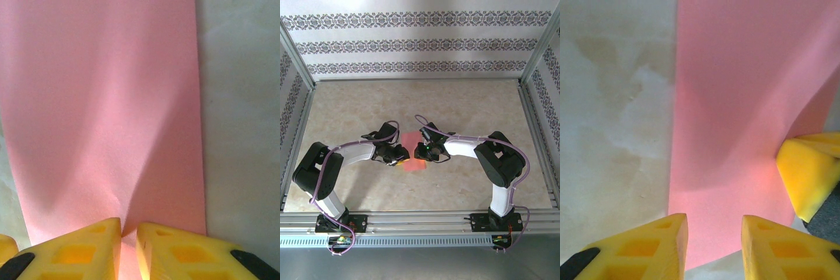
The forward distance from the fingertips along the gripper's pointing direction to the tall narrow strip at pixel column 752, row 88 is 30 millimeters.
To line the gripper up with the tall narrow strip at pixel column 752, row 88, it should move 16 millimeters right and 49 millimeters up.
